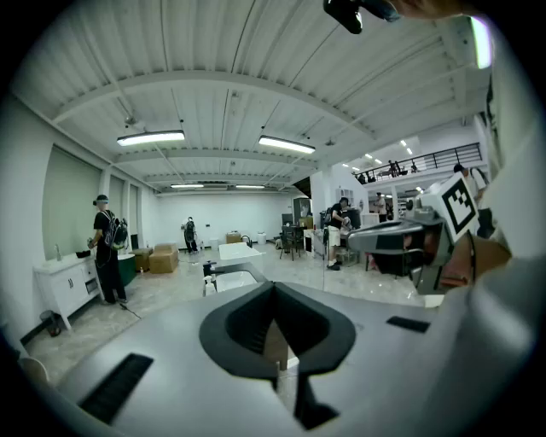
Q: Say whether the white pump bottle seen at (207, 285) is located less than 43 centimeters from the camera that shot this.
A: nope
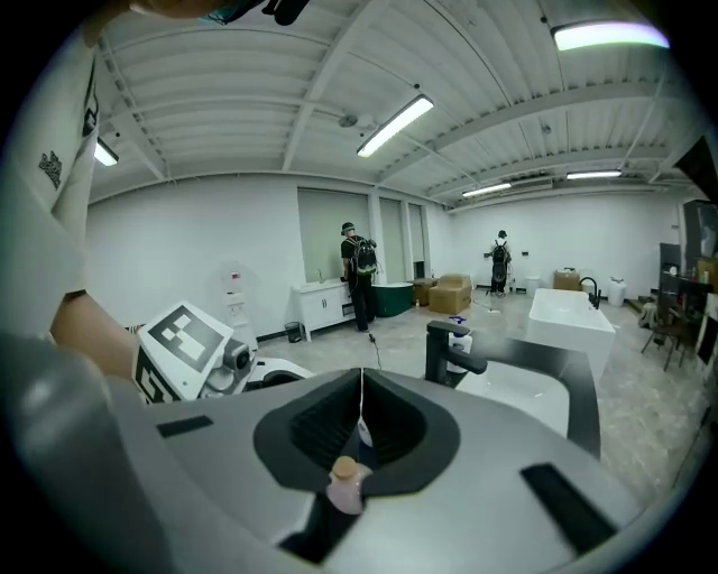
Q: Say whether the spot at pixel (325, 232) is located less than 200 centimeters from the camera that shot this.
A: nope
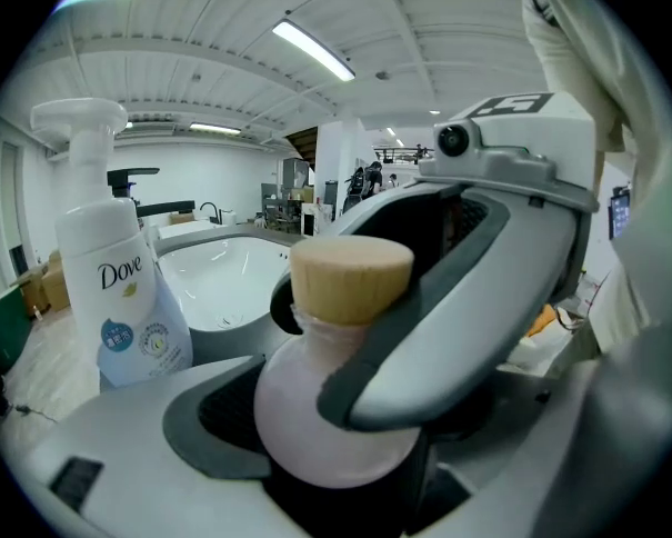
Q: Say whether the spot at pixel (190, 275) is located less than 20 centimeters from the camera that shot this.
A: nope
